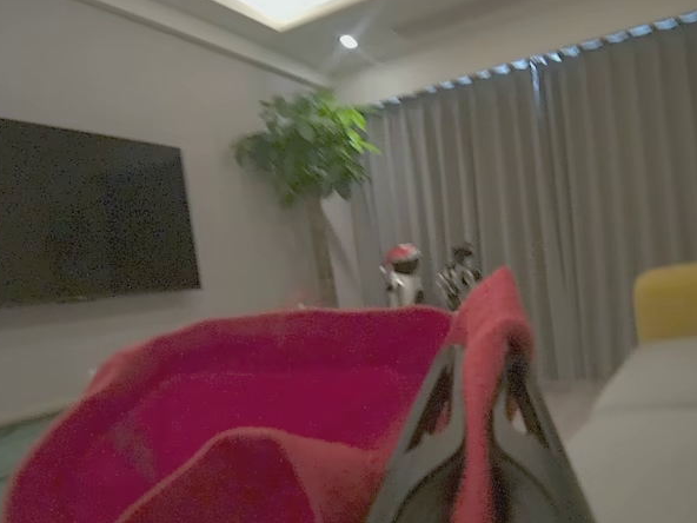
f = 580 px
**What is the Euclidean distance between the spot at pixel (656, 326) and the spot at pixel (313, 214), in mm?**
distance from the spot at pixel (656, 326) to the spot at pixel (313, 214) is roughly 2144 mm

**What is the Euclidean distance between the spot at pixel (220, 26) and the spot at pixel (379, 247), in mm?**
distance from the spot at pixel (220, 26) to the spot at pixel (379, 247) is roughly 1653 mm

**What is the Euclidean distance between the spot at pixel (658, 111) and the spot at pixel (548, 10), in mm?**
distance from the spot at pixel (658, 111) to the spot at pixel (548, 10) is roughly 932 mm

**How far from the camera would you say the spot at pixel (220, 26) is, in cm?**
Along the camera's viewing axis, the spot at pixel (220, 26) is 360.8 cm out.

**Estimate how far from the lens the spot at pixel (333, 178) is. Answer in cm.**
The estimated depth of the spot at pixel (333, 178) from the camera is 352.7 cm.

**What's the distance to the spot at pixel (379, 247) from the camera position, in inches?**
Along the camera's viewing axis, the spot at pixel (379, 247) is 167.2 in out.

